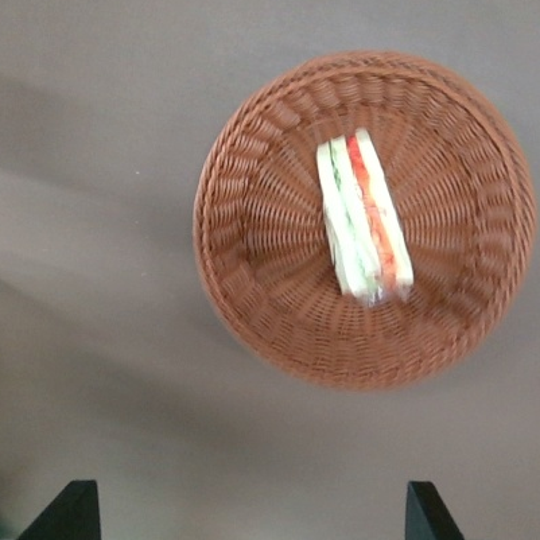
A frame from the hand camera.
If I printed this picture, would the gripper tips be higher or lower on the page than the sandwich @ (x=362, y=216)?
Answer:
lower
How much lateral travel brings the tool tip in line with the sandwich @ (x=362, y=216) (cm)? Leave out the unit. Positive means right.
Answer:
6.6
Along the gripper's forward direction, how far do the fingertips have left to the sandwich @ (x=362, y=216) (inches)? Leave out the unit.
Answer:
10.5
